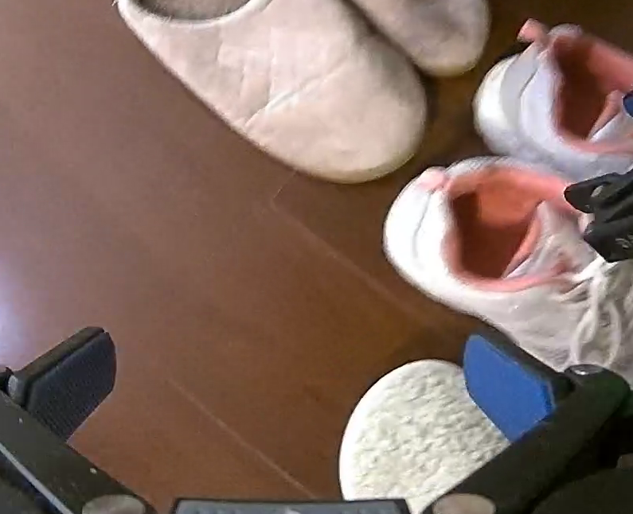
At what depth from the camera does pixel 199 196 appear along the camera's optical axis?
1.391 feet

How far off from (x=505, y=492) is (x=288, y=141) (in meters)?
0.351

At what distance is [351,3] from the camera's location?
0.403m

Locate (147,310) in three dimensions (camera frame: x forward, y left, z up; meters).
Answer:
(0.413, 0.119, -0.039)

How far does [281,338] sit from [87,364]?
28.3 cm

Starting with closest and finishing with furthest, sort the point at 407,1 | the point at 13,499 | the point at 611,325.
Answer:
the point at 13,499 → the point at 611,325 → the point at 407,1

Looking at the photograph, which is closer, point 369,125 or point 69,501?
point 69,501

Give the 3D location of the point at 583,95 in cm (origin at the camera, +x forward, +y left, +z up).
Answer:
(34.9, -17.3, 10.1)

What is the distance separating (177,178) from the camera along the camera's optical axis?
42.8cm

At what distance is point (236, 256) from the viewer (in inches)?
16.33

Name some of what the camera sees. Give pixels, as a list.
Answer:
- fluffy white slipper [411,442]

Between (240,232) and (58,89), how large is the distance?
0.202 metres

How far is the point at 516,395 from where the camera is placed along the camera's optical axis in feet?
0.373

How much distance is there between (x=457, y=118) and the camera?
0.421 meters

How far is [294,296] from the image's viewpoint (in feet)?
1.337

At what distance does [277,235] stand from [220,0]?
6.95 inches

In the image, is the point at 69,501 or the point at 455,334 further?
the point at 455,334

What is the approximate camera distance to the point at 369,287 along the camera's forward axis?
1.330ft
